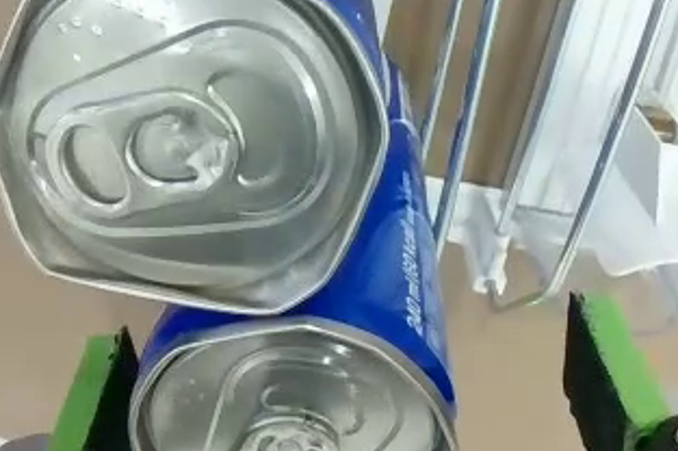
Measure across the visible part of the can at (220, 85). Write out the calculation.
True size: about 4.7 cm
Opposite edges: (8, 40), (383, 120)
Size in the image = sqrt((383 - 8)^2 + (120 - 40)^2) = 383 px
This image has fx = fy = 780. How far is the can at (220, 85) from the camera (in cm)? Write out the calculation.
Distance = focal length * true size / size in the image = 780 * 4.7 / 383 = 9.6 cm
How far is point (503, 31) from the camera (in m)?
0.232
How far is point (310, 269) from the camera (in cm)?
10.1
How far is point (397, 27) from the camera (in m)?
0.232
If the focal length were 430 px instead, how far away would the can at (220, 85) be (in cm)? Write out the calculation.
Distance = focal length * true size / size in the image = 430 * 4.7 / 383 = 5.3 cm
